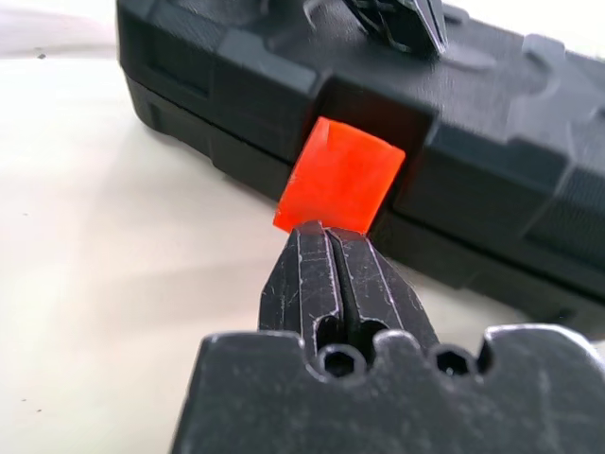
Out of the latch seen at x=342, y=178 and the spot at x=216, y=175, which one is the farther away? Answer in a sentence.
Ranking the latch seen at x=342, y=178 and the spot at x=216, y=175 by depth, the farther comes out as the spot at x=216, y=175.
Give me the depth of the spot at x=439, y=177. Answer in a sentence.
The spot at x=439, y=177 appears at a camera distance of 0.114 m.
The spot at x=49, y=437 is it farther from camera than the spot at x=267, y=291? Return a boolean.
true
Between the spot at x=19, y=340 and the spot at x=515, y=315, what's closest to the camera? Answer in a sentence.
Checking the spot at x=19, y=340 against the spot at x=515, y=315, the one with less depth is the spot at x=19, y=340.
For this image, determine the depth of the spot at x=518, y=306. Answer in a sentence.
Measured from the camera, the spot at x=518, y=306 is 0.135 m away.
I'm wondering how far the latch seen at x=342, y=178 is from the spot at x=439, y=177. Answer in a sentence.
Going straight from the spot at x=439, y=177 to the latch seen at x=342, y=178 covers 0.034 m.
